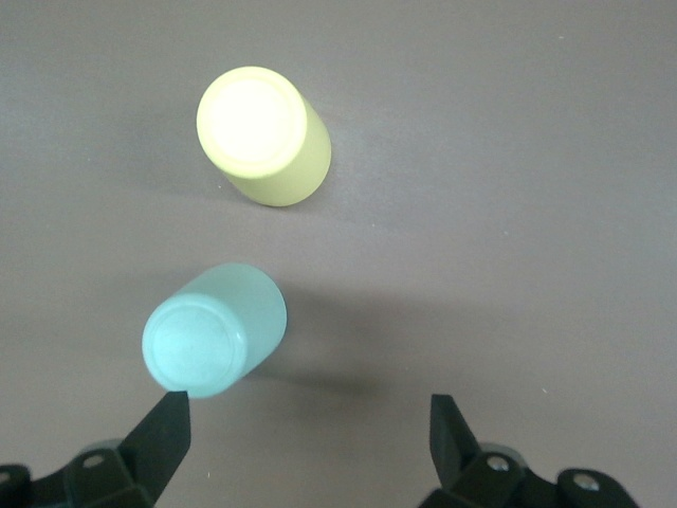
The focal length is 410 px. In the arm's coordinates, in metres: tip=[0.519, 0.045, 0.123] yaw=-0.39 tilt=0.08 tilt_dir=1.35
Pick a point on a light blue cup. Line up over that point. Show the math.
Light blue cup: at (222, 323)
Going straight down, the gripper lands at: (327, 333)
Error right in the picture ≈ -0.048 m
Error up in the picture ≈ 0.026 m
Picture right, in the arm's axes = (cos(yaw), sin(yaw)) = (cos(-0.39), sin(-0.39)) = (0.925, -0.380)
Picture up, in the arm's axes = (-sin(yaw), cos(yaw)) = (0.380, 0.925)
Move = error right × picture right + error up × picture up = -0.048 × (0.925, -0.380) + 0.026 × (0.380, 0.925) = (-0.035, 0.042) m
Goal = tip + move = (0.519, 0.045) + (-0.035, 0.042) = (0.484, 0.087) m
Length of the move = √((-0.035)² + 0.042²) = 0.055 m
Lined up already (within 0.02 m)? 0.055 ≥ 0.02, so no
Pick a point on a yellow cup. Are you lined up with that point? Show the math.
Yellow cup: at (261, 132)
Going straight down, the gripper lands at: (327, 333)
Error right in the picture ≈ -0.027 m
Error up in the picture ≈ 0.120 m
Picture right, in the arm's axes = (cos(yaw), sin(yaw)) = (cos(-0.39), sin(-0.39)) = (0.925, -0.380)
Picture up, in the arm's axes = (-sin(yaw), cos(yaw)) = (0.380, 0.925)
Move = error right × picture right + error up × picture up = -0.027 × (0.925, -0.380) + 0.120 × (0.380, 0.925) = (0.021, 0.121) m
Goal = tip + move = (0.519, 0.045) + (0.021, 0.121) = (0.540, 0.166) m
Length of the move = √(0.021² + 0.121²) = 0.123 m
Lined up (within 0.02 m)? 0.123 ≥ 0.02, so no
